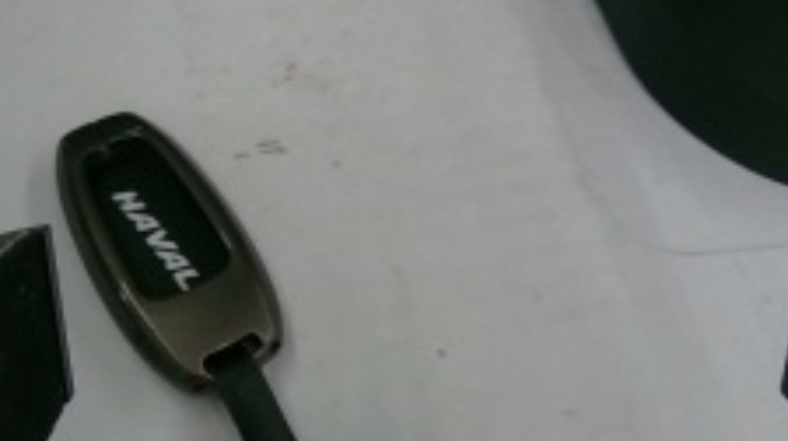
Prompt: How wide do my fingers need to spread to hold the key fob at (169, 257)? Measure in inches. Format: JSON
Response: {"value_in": 1.5}

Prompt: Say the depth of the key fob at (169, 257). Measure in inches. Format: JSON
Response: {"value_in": 7.8}

